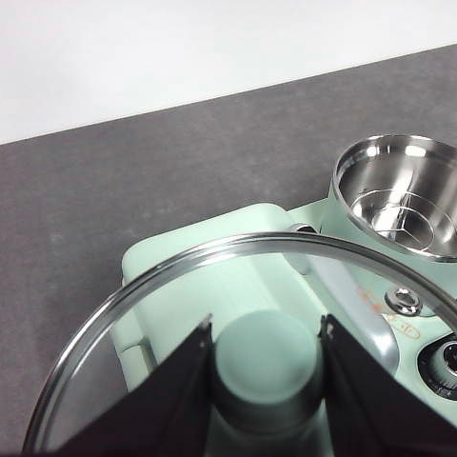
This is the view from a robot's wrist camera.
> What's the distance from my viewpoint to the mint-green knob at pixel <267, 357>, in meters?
0.107 meters.
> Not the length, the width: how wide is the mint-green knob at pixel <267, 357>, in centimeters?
2.6 centimeters.
